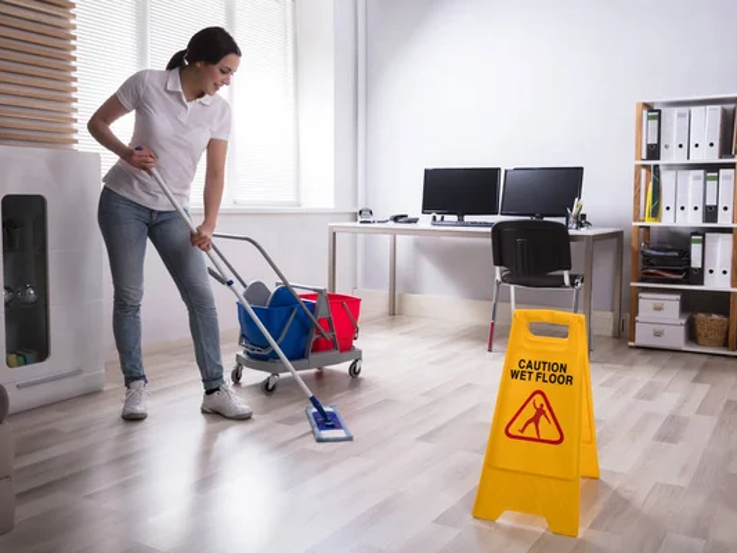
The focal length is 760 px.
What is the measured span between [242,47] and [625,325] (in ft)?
9.70

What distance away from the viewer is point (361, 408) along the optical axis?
2.95m

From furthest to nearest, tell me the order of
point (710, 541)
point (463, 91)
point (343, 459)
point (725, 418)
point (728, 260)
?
point (463, 91) → point (728, 260) → point (725, 418) → point (343, 459) → point (710, 541)

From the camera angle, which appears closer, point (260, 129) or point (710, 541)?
point (710, 541)

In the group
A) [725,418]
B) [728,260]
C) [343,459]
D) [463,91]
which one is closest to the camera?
[343,459]

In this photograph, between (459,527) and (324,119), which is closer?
(459,527)

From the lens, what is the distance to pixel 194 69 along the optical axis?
8.77 feet

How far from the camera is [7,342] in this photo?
286 centimetres

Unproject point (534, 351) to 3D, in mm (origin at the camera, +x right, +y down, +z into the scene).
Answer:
(425, 193, 1938)

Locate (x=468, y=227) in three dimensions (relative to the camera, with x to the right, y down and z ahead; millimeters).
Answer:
(582, -287, 4429)

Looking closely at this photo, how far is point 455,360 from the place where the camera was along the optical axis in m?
3.88

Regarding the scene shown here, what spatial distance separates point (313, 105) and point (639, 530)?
4.05 m

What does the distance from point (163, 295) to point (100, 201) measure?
1.39m

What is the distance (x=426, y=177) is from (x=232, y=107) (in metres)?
1.31

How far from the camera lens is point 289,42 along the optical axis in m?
5.30

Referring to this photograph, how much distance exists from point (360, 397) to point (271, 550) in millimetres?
1394

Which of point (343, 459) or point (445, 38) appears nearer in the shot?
point (343, 459)

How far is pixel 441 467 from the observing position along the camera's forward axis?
231 centimetres

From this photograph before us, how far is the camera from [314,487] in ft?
7.01

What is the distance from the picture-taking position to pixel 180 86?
269 centimetres

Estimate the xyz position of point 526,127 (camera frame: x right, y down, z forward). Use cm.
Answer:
(100, -94, 478)

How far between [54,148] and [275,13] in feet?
7.90

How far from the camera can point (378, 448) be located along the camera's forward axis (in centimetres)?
247
